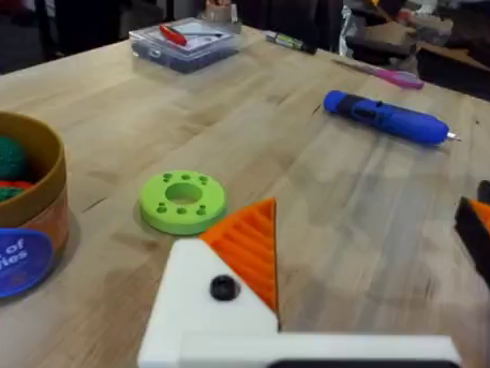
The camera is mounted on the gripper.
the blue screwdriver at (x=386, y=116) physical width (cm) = 4
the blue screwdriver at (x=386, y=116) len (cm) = 21
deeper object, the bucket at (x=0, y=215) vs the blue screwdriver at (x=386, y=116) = blue screwdriver
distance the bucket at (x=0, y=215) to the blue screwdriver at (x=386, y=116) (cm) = 54
